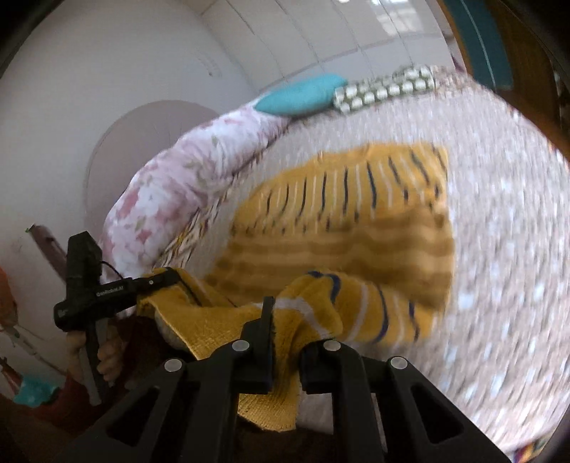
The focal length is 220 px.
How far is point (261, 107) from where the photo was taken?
81.6 cm

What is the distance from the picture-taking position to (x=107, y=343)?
0.615 feet

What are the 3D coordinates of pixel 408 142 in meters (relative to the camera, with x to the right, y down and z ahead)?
(0.276, -0.222, 0.377)

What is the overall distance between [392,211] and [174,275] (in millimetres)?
304

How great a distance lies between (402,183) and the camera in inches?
11.25

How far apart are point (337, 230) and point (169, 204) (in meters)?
0.59

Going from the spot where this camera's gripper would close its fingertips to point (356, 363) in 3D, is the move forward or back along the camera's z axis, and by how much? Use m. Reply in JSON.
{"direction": "back", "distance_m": 0.063}

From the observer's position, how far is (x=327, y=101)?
0.78 meters

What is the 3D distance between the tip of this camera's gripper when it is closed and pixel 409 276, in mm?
144

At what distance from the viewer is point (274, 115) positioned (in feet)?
2.87

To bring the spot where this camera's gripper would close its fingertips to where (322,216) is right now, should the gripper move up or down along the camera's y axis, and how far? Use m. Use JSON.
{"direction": "up", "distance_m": 0.082}

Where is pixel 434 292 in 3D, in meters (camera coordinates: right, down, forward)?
(0.149, 0.047, 0.172)

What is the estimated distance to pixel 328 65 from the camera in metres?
1.58

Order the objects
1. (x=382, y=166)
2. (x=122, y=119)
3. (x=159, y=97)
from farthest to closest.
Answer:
(x=159, y=97) > (x=122, y=119) > (x=382, y=166)

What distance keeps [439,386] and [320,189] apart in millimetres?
356

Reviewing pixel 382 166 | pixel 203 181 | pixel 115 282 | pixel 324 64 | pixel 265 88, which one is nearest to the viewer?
pixel 115 282

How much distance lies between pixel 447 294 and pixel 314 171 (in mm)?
368

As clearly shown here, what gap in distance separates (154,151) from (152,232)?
1116 mm

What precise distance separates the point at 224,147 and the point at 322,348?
2.602 feet

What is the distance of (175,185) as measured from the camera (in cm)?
66.1

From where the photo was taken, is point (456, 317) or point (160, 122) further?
point (160, 122)

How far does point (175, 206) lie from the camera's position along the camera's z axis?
2.206ft

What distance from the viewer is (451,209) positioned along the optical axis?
8.85 inches

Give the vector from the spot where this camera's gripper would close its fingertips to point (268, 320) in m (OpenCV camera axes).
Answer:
(-0.007, -0.003, -0.035)

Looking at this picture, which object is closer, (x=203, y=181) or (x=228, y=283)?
(x=228, y=283)

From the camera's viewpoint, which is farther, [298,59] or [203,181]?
[298,59]

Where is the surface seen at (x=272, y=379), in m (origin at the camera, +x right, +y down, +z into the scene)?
(-0.003, 0.048, 0.067)
